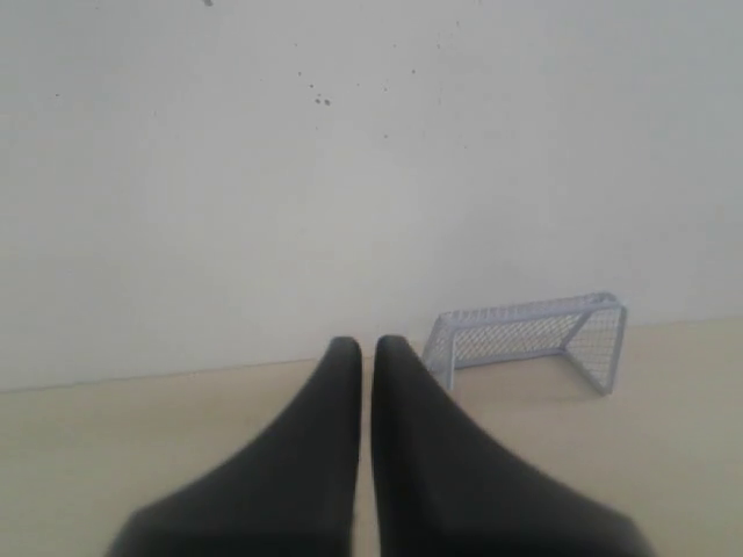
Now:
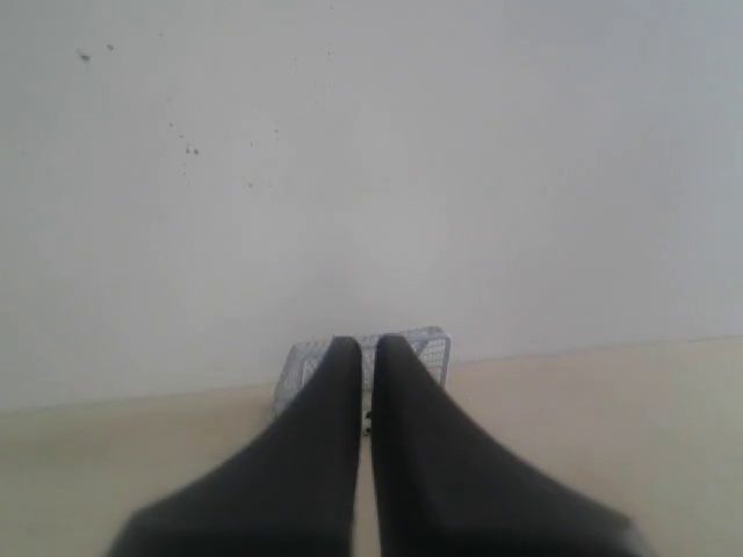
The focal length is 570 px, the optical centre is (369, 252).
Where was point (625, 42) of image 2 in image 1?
out of view
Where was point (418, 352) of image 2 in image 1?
[581, 321]
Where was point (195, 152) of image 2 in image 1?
[326, 103]
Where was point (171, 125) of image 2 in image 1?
[299, 74]
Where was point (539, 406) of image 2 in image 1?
[737, 383]
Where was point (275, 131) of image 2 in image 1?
[413, 70]
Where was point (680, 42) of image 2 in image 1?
out of view
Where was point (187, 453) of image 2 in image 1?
hidden
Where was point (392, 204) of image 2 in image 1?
[551, 147]
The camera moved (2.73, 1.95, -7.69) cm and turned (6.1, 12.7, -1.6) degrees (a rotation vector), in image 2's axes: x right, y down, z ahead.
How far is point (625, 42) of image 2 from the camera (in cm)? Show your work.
Match in image 1: out of view, so can't triangulate
Depth ≈ 75.5 cm
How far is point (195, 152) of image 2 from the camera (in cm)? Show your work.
Match in image 1: (326, 103)
Lens distortion: small
Corrected for the turn = (326, 103) rotated by (-6.1, -12.7, 1.6) degrees = (200, 159)
Shift in y = 159 - 152 = 7 px, too small to triangulate
Depth ≈ 63.9 cm
